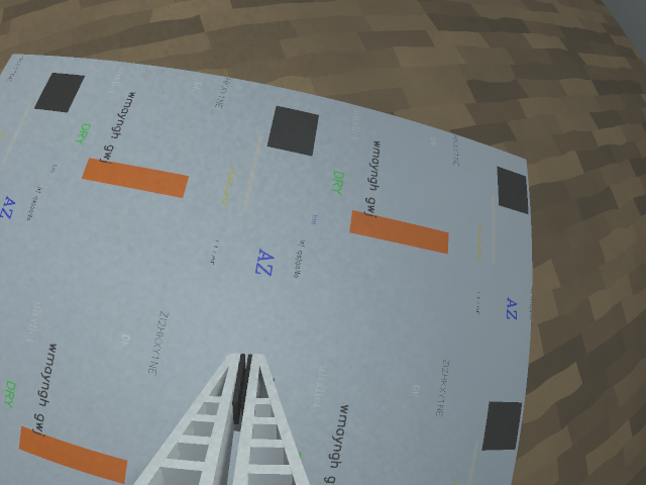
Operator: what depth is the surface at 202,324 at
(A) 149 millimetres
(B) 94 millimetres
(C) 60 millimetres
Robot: (A) 149 millimetres
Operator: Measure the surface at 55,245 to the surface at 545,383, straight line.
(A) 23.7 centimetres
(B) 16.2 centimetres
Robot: (A) 23.7 centimetres
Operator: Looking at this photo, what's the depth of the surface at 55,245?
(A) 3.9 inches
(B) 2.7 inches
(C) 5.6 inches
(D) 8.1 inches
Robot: (C) 5.6 inches
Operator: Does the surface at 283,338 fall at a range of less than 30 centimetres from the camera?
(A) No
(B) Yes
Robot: (B) Yes
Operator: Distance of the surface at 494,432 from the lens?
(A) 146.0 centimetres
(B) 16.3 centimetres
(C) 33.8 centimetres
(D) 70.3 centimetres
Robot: (B) 16.3 centimetres
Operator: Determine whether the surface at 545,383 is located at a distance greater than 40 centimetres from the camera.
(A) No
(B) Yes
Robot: (A) No
